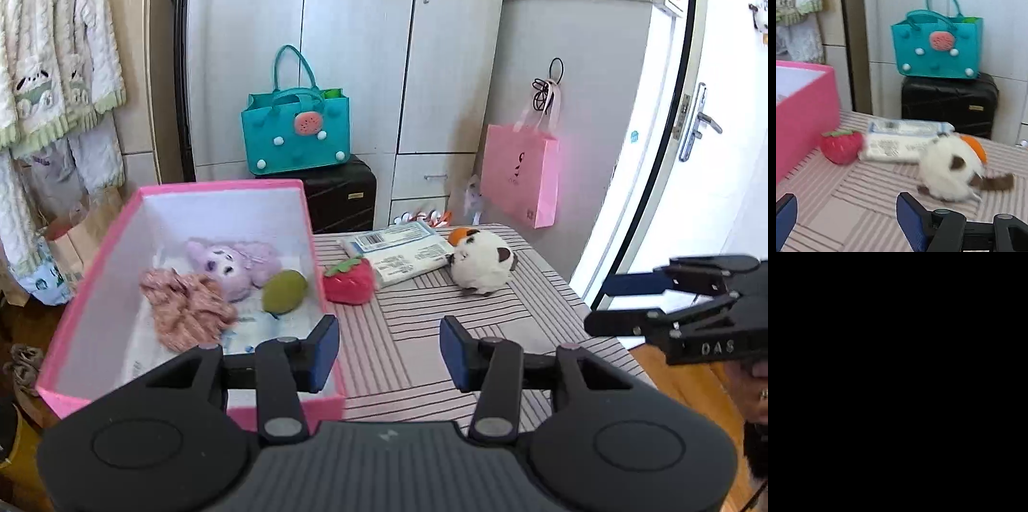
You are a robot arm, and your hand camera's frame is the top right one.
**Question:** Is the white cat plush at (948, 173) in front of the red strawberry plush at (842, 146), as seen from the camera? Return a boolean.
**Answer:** True

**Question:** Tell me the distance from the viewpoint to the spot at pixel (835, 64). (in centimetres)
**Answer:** I'd say 138.6 cm.

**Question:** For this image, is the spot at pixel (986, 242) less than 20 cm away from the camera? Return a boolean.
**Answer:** True

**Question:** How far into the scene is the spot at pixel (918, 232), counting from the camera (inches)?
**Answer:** I'd estimate 4.3 in.

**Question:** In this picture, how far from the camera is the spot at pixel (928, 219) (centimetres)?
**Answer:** It's about 10.9 cm away.

